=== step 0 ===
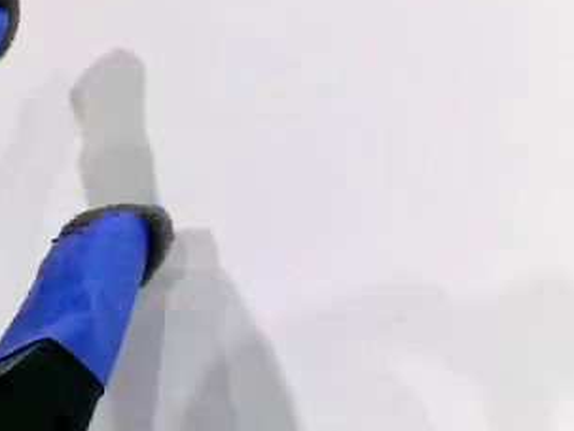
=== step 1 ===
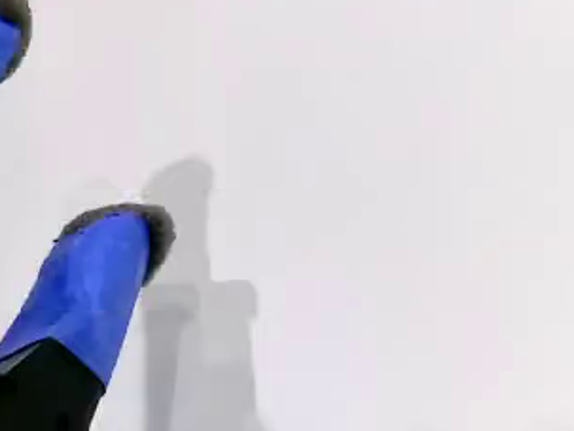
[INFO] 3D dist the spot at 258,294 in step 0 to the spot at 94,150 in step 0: 5 cm
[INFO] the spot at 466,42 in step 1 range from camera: 14 cm
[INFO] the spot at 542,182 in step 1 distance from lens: 14 cm
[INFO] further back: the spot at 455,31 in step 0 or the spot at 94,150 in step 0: The spot at 94,150 in step 0
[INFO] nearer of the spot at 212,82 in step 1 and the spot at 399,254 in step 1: The spot at 399,254 in step 1
